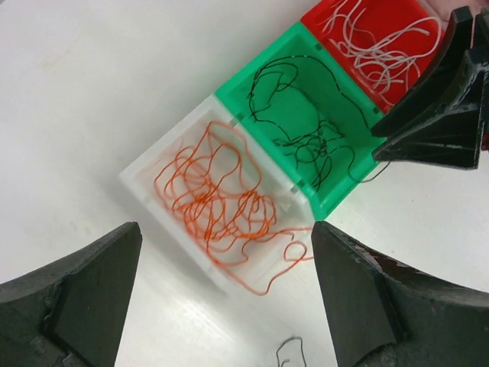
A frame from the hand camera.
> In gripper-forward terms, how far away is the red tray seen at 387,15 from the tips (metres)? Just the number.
0.298
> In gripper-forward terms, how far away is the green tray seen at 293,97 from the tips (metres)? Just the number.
0.261
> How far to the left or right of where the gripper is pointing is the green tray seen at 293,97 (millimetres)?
right: 82
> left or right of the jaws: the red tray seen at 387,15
right
